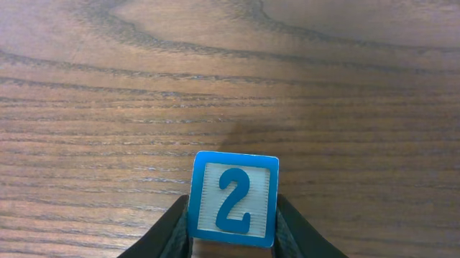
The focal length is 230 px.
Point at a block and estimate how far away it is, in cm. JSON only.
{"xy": [233, 190], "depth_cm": 8.2}
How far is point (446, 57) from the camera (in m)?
0.114
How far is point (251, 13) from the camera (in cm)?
13.0
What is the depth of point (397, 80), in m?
0.113
